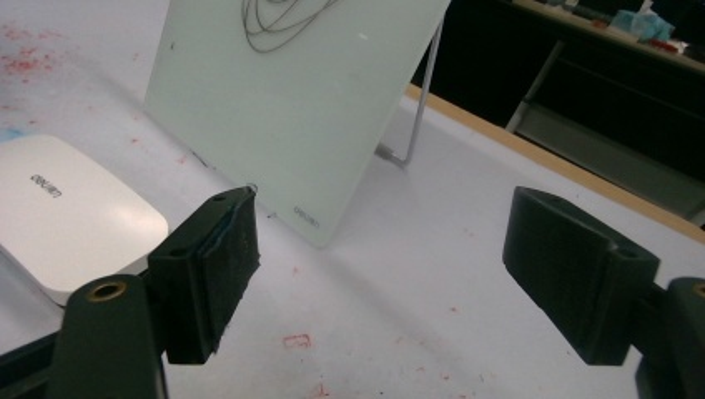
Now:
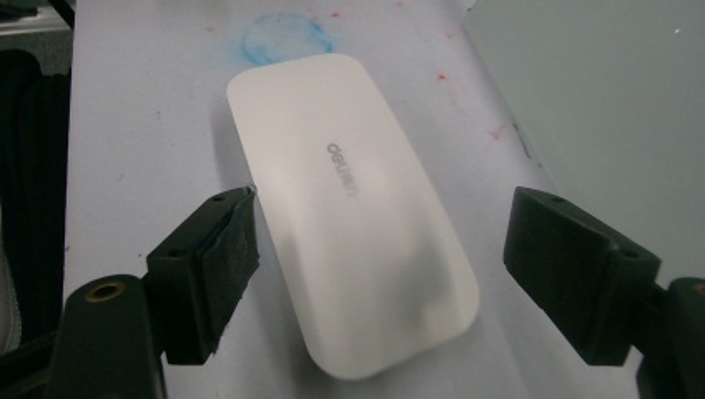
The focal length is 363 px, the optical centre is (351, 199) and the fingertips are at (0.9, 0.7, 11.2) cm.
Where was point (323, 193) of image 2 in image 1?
[32, 201]
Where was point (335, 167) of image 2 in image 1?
[39, 186]
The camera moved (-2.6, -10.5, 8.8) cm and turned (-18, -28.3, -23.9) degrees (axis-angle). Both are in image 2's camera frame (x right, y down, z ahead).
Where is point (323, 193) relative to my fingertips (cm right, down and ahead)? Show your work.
Match in image 1: (32, 201)
Lens distortion: small
With the camera's turn undone = (32, 201) rotated by (18, 28.3, 23.9) degrees = (293, 19)
Parallax in y = 19 - 193 = -174 px
Pixels from centre = 19 - 199 = -180 px
Depth = (focal length * move down - pixels from centre * move ahead) / parallax = (363 * (-10.5) - (-180) * 8.8) / (-174) = (-3811.5 - (-1584)) / (-174) = -2227.5 / (-174) = 12.8 cm
Right of the camera = (x - centre x) * depth / focal length = (323 - 351) * 12.8 / 363 = -1.0 cm
Down from the camera = (y - centre y) * depth / focal length = (193 - 199) * 12.8 / 363 = -0.2 cm
Offset = (right, down, depth) - fingertips = (-1.0, -0.2, 12.8) - (0.9, 0.7, 11.2) = (-1.9, -0.9, 1.6) cm
Between the fingers? no
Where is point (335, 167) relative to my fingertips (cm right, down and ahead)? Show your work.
Match in image 1: (39, 186)
Lens distortion: small
With the camera's turn undone = (39, 186) rotated by (18, 28.3, 23.9) degrees = (300, 7)
Parallax in y = 7 - 167 = -160 px
Pixels from centre = 7 - 199 = -192 px
Depth = (focal length * move down - pixels from centre * move ahead) / parallax = (363 * (-10.5) - (-192) * 8.8) / (-160) = (-3811.5 - (-1689.6)) / (-160) = -2121.9 / (-160) = 13.3 cm
Right of the camera = (x - centre x) * depth / focal length = (335 - 351) * 13.3 / 363 = -0.6 cm
Down from the camera = (y - centre y) * depth / focal length = (167 - 199) * 13.3 / 363 = -1.2 cm
Offset = (right, down, depth) - fingertips = (-0.6, -1.2, 13.3) - (0.9, 0.7, 11.2) = (-1.5, -1.9, 2.1) cm
Between the fingers? no
